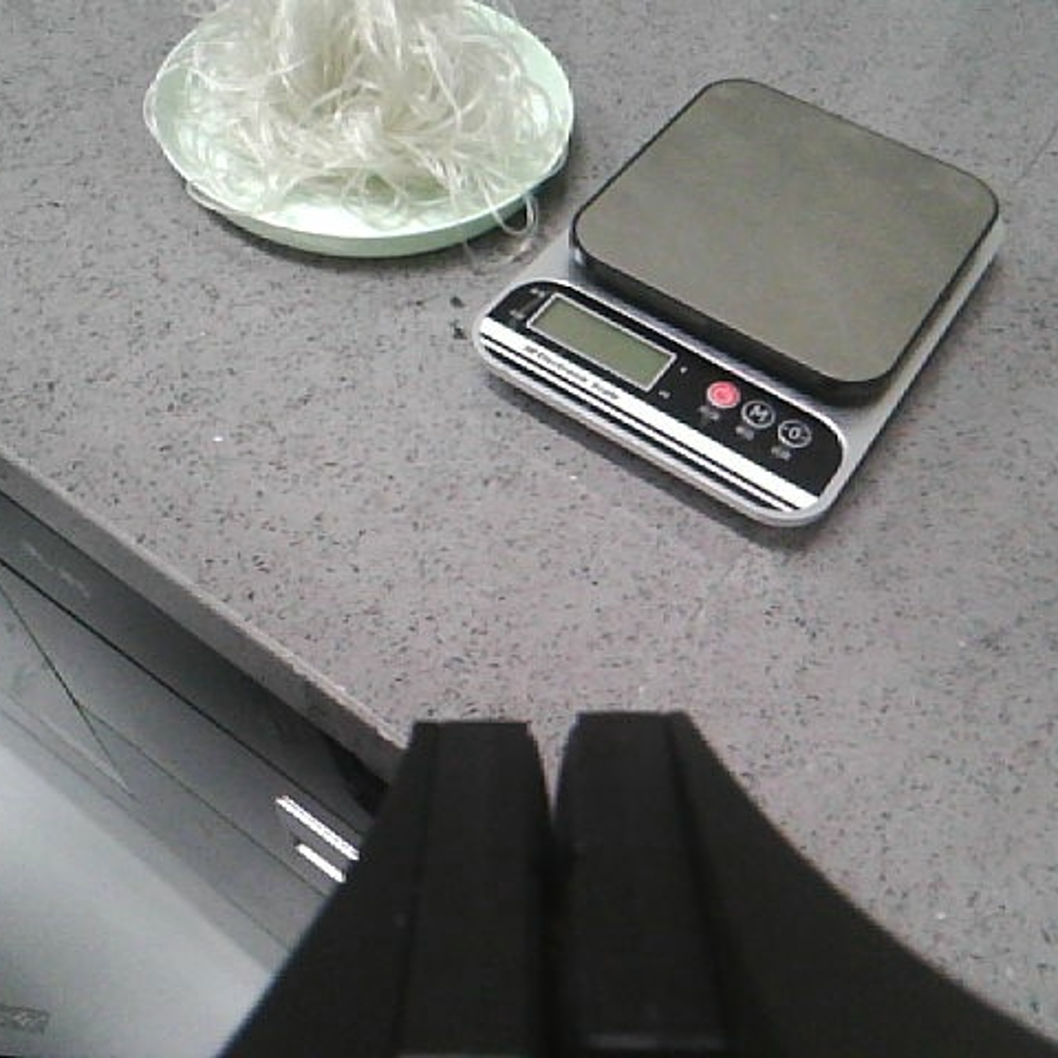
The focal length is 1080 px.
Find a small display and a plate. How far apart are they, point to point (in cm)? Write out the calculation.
Small display: pixel (565, 320), depth ≈ 40.9 cm
Plate: pixel (316, 225), depth ≈ 44.4 cm
Offset in the image plane ≈ 11.0 cm
Depth offset = 44.4 - 40.9 = 3.5 cm
Distance = √(offset in the image plane² + depth offset²) = √(11.0² + 3.5²) = 11.5 cm
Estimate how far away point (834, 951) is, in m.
0.074
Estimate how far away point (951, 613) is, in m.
0.372
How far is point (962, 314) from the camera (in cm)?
45.9
